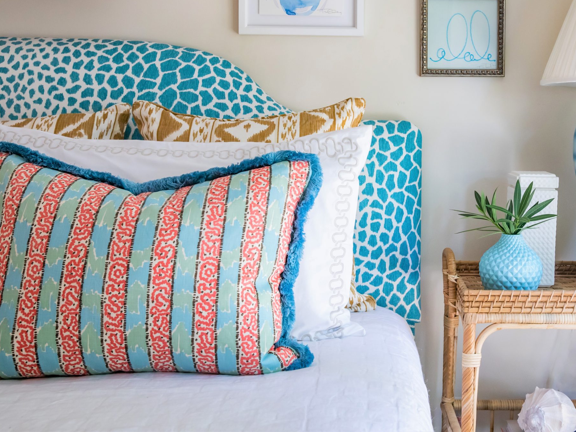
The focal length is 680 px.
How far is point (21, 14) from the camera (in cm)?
167.4
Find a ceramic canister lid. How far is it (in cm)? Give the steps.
Location: (533, 178)
Endpoints: (507, 177), (557, 181)
Apparent size = √((557 - 507)² + (181 - 177)²) = 50 px
True size ≈ 11.2 cm
Depth = focal length · true size / apparent size = 680 · 11.2 / 50 = 152.3 cm
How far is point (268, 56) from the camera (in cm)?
168.0
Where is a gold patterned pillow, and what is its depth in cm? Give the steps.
Location: (253, 132)
Endpoints: (137, 101), (374, 300)
Apparent size = √((374 - 137)² + (300 - 101)²) = 309 px
True size ≈ 65.3 cm
Depth = focal length · true size / apparent size = 680 · 65.3 / 309 = 143.7 cm
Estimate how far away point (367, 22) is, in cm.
168.2
